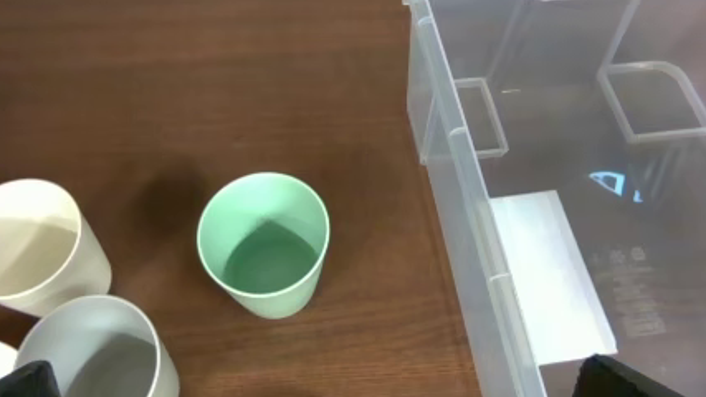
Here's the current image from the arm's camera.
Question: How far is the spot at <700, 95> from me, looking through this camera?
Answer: 468 mm from the camera.

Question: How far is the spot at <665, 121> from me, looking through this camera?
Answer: 463 mm from the camera.

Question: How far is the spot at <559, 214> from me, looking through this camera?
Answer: 418 mm from the camera.

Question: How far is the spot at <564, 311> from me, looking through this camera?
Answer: 380 mm from the camera.

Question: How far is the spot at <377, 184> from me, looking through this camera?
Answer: 427 mm from the camera.

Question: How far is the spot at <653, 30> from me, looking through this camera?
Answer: 450 mm from the camera.

